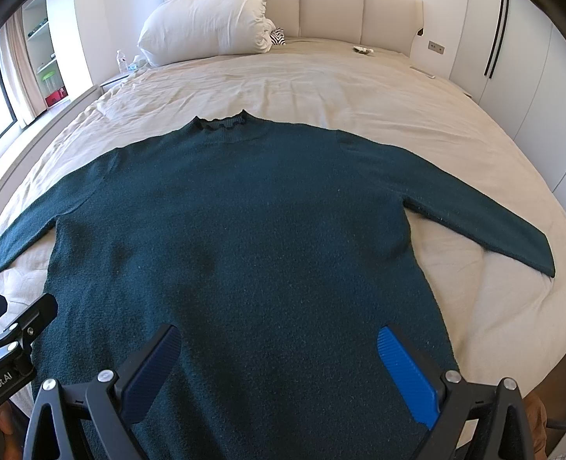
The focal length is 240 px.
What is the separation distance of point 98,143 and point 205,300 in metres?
0.464

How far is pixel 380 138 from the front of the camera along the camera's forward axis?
377 mm

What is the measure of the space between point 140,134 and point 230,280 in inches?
14.87

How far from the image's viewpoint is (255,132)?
356 mm

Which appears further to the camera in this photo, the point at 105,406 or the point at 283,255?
the point at 283,255

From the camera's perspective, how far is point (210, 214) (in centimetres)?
24.7

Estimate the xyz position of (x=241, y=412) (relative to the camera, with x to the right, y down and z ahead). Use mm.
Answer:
(-29, 127, 132)

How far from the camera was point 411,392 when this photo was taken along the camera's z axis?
0.212 ft

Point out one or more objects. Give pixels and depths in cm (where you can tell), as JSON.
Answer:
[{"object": "padded headboard", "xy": [336, 12]}, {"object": "white pillow", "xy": [208, 20]}, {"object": "dark green sweater", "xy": [239, 235], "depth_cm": 23.1}, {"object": "small water bottle", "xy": [121, 61]}, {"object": "bed", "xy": [317, 83], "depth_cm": 57.0}]

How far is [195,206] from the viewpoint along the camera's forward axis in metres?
0.255

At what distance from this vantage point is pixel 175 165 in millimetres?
306

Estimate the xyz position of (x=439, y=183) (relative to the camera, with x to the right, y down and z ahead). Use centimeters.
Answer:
(23.3, -7.6, 30.0)

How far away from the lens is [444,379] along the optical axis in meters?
0.057

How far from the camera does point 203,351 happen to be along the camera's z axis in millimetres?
160

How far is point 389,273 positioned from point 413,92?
0.745 meters

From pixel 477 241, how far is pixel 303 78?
2.023 ft

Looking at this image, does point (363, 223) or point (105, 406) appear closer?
point (105, 406)

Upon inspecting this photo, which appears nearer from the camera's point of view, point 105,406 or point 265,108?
point 105,406
